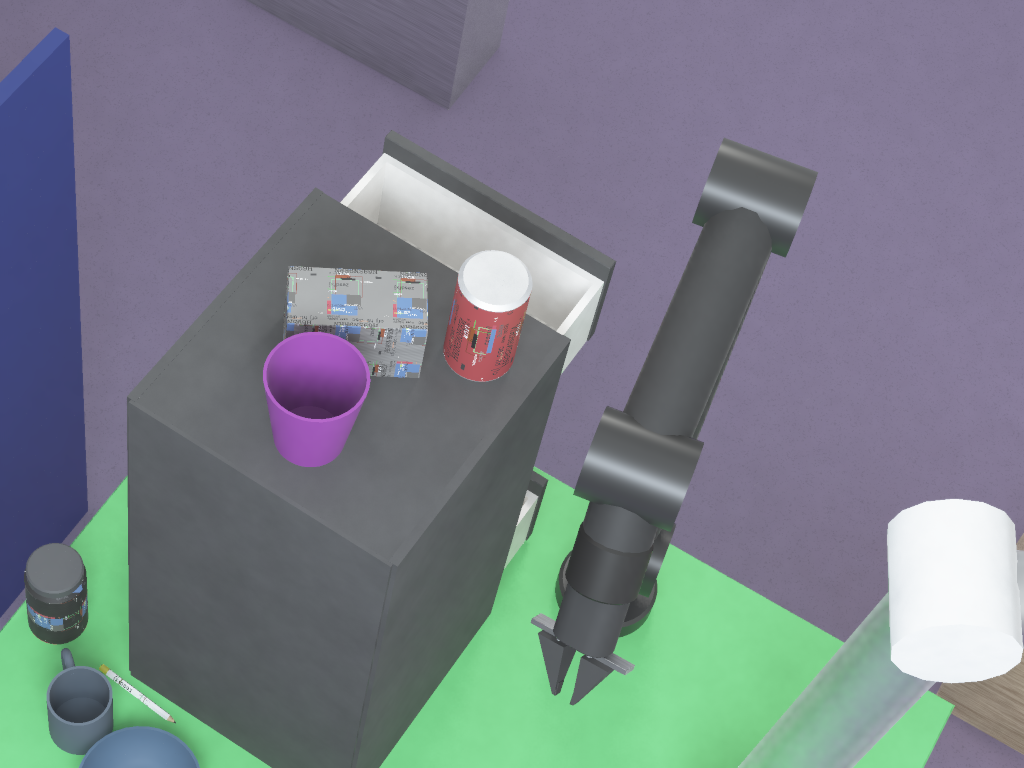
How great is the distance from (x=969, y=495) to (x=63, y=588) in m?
1.823

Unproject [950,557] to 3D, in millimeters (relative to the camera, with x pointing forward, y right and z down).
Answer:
(1806, 355, 140)

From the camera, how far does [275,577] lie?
6.790ft

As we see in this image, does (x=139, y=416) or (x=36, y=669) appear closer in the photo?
(x=139, y=416)

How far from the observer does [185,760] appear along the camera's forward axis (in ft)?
7.802

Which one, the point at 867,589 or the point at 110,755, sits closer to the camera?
the point at 110,755

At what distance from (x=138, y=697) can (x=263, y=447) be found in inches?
22.57

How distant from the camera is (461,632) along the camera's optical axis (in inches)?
95.99

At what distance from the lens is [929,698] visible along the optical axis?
101.38 inches

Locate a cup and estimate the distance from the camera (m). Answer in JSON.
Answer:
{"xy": [314, 392], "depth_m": 1.984}

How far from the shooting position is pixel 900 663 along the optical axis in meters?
1.836

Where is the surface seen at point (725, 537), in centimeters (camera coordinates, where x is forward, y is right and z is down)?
(359.2, 34.4, 24.7)

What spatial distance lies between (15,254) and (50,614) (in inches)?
20.66

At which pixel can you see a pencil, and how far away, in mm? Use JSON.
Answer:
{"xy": [136, 693], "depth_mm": 2434}

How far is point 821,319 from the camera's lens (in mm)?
3853

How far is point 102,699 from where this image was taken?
2412mm

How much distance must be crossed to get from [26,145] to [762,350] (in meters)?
1.586

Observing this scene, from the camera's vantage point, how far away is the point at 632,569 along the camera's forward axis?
2049mm

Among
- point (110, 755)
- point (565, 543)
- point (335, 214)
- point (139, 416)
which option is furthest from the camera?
point (565, 543)
